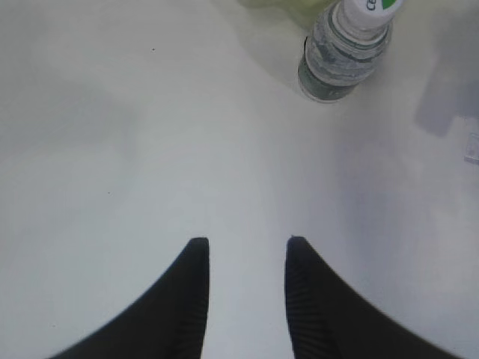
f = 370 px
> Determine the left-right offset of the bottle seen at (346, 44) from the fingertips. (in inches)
Right by 2.7 inches
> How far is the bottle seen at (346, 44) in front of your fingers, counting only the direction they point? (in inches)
6.5 inches
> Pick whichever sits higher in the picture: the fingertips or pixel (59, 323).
The fingertips
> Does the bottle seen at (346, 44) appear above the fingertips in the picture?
Yes
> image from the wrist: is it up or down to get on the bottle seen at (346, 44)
Up
